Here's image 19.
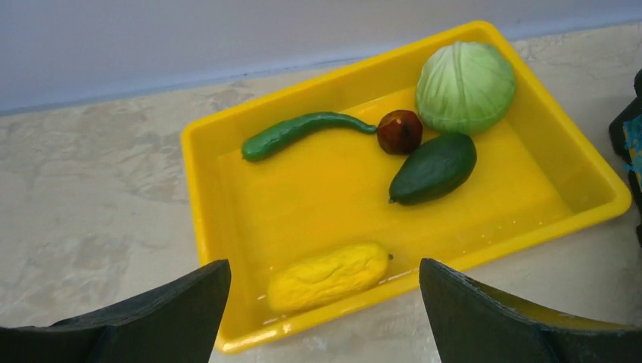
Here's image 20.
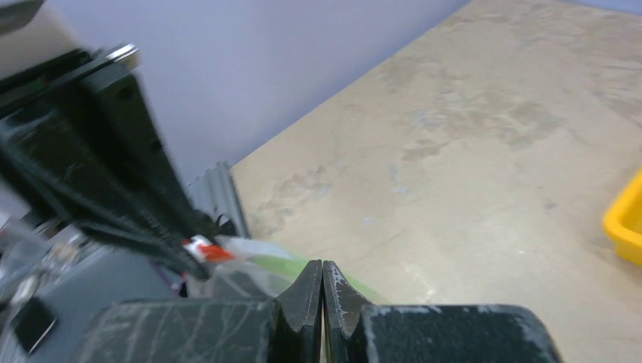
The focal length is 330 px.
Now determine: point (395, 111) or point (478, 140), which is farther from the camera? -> point (395, 111)
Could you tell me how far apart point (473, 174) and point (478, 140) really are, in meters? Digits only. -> 0.06
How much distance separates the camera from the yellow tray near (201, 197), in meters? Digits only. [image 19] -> 0.33
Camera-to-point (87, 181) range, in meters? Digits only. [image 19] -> 0.44
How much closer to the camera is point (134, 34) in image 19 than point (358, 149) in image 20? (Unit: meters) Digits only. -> 0.17
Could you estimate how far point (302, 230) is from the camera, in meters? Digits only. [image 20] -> 0.53
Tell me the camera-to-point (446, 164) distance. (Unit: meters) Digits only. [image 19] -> 0.32
